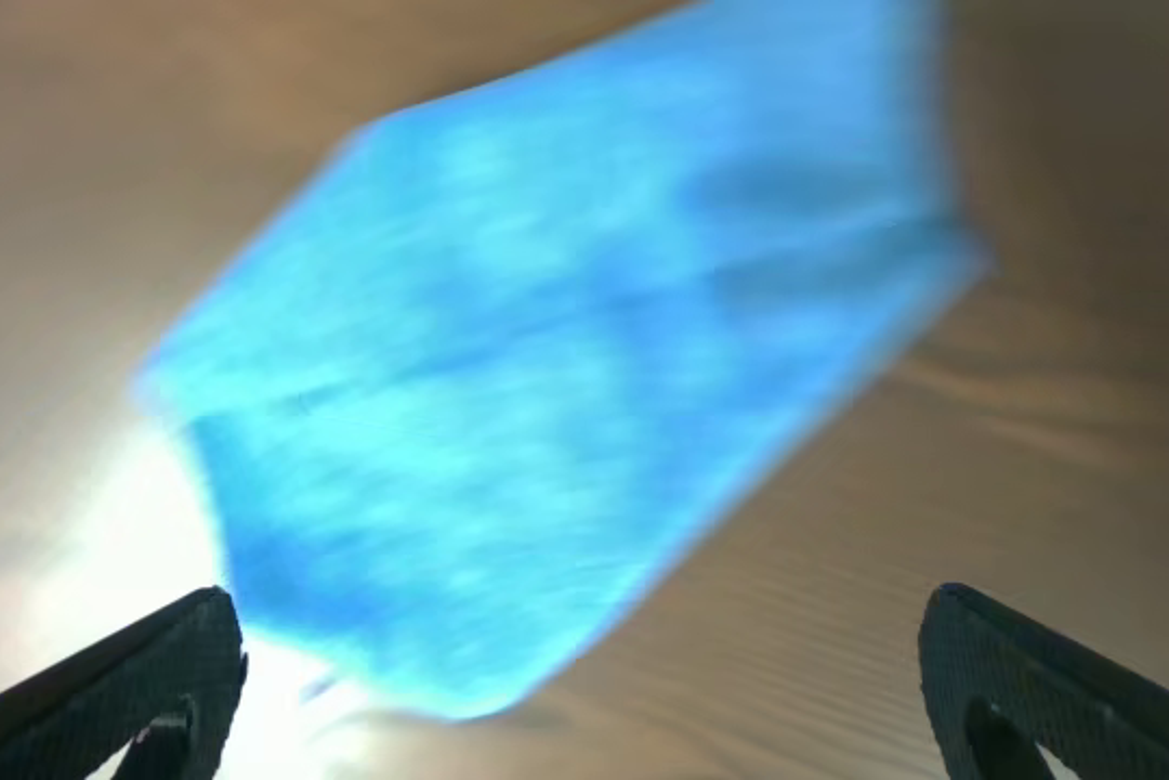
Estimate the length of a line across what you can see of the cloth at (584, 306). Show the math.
Physical size ≈ 19.7 cm
Edges: (398, 112), (754, 483)
Size in pixels = √((754 − 398)² + (483 − 112)²) = 514 px
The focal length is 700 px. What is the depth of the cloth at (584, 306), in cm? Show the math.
Distance from the camera = focal length × physical size ÷ size in pixels = 700 × 19.7 ÷ 514 = 26.8 cm
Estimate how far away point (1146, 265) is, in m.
0.270
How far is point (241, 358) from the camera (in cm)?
27.2
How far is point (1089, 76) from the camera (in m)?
0.261
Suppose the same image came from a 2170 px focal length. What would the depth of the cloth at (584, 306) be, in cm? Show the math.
Distance from the camera = focal length × physical size ÷ size in pixels = 2170 × 19.7 ÷ 514 = 83.2 cm
